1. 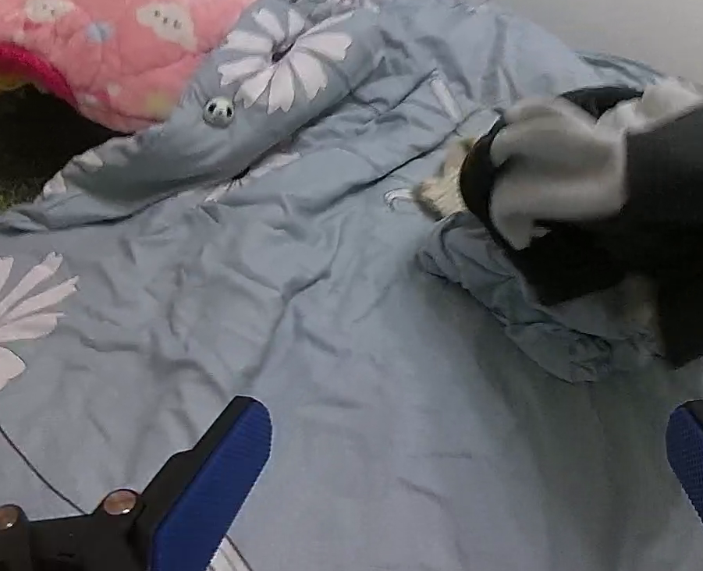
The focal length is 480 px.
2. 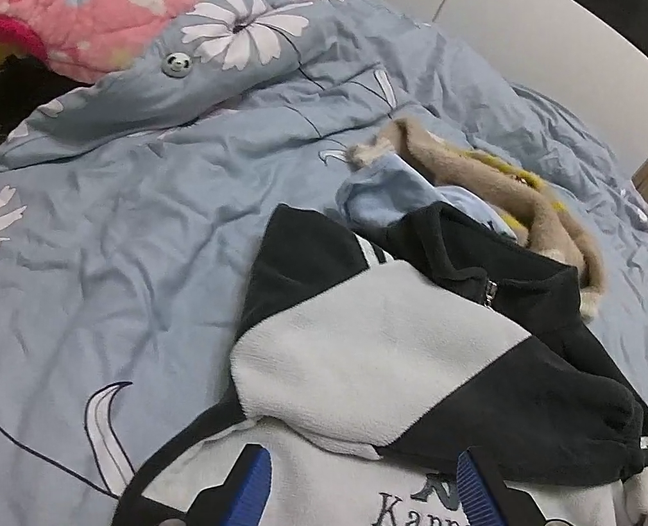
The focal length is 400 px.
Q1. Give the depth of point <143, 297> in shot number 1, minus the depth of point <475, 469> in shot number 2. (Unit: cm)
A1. 32.0cm

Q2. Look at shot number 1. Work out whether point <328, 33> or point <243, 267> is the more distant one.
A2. point <328, 33>

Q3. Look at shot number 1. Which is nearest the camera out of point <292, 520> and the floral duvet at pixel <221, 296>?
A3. point <292, 520>

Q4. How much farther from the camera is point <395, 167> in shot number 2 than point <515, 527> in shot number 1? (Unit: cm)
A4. 5.7cm

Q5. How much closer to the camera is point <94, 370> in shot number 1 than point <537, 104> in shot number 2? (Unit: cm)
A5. 44.7cm

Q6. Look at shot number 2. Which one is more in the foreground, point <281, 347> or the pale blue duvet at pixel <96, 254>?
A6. point <281, 347>

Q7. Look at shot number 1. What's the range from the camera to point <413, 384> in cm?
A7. 36.7cm

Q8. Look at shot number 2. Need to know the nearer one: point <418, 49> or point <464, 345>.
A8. point <464, 345>

